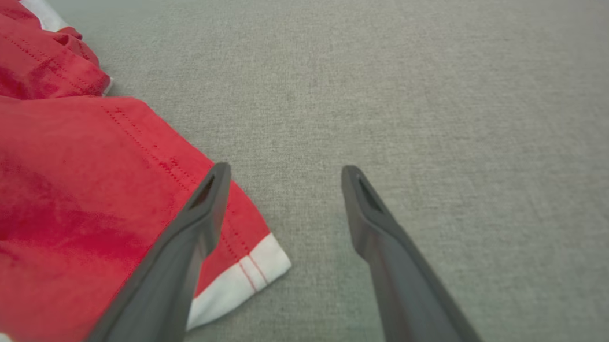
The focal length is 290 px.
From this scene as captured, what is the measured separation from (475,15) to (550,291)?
0.690ft

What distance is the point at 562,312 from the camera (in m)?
0.10

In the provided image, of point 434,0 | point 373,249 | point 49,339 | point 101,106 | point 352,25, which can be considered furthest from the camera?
point 434,0

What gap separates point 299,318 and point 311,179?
5.9cm

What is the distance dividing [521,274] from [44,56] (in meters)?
0.28

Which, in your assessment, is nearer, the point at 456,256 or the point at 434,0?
the point at 456,256

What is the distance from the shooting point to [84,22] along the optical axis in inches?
11.34

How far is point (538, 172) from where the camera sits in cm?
13.0

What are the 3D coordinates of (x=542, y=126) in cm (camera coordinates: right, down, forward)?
(12.1, -2.3, 14.6)

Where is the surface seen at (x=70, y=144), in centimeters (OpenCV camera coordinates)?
(-10.4, -1.2, 11.7)

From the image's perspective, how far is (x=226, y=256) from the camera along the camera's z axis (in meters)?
0.11

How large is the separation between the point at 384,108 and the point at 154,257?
136 millimetres

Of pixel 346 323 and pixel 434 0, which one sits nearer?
pixel 346 323

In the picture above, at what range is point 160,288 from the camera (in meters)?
0.06

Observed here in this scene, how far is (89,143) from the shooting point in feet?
0.40

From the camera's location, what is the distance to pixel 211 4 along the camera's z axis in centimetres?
28.1

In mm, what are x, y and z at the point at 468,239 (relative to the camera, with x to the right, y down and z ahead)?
(65, 27, 116)

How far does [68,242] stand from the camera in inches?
4.42

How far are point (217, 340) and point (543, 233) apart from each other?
132 mm

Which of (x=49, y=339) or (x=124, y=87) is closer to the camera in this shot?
(x=49, y=339)

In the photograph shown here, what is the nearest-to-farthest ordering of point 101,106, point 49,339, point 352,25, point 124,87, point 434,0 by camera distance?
point 49,339 < point 101,106 < point 124,87 < point 352,25 < point 434,0

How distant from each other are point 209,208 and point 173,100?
0.12 m

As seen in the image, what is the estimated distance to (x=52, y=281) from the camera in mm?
105
